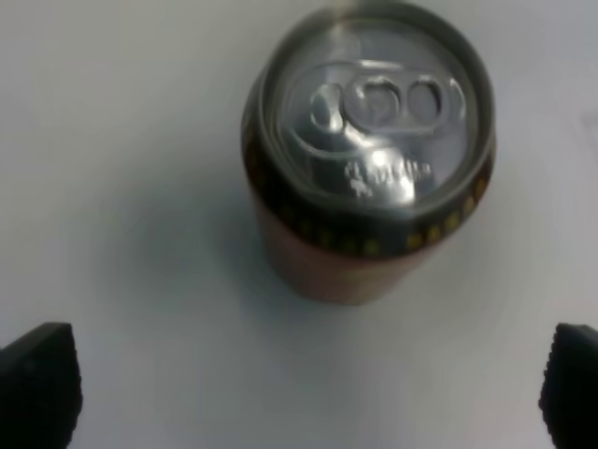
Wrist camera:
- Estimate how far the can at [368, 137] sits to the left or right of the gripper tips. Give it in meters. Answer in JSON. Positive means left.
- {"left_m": -0.013}
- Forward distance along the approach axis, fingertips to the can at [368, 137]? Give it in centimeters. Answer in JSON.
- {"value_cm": 2.5}
